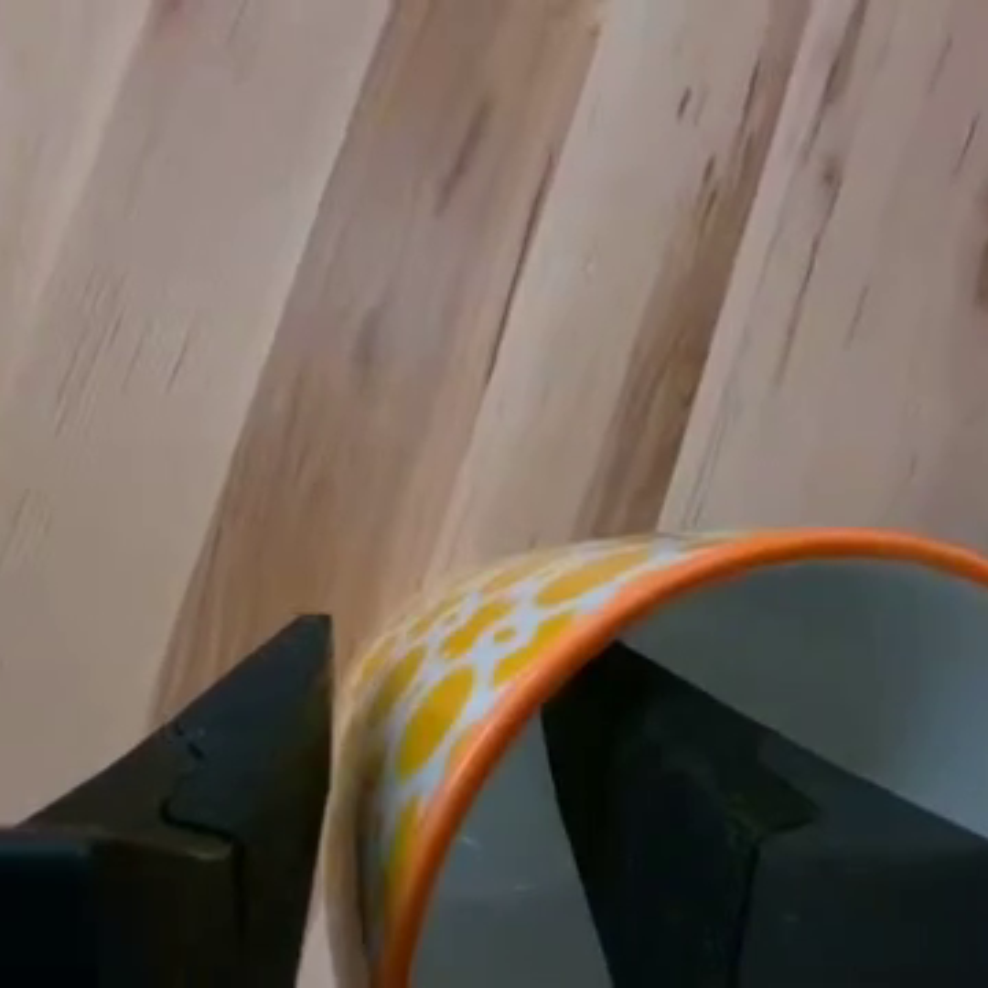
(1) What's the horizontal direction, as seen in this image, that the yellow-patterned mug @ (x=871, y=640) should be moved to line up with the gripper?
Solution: left
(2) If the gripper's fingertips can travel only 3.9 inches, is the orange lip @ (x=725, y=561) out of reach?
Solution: Nope
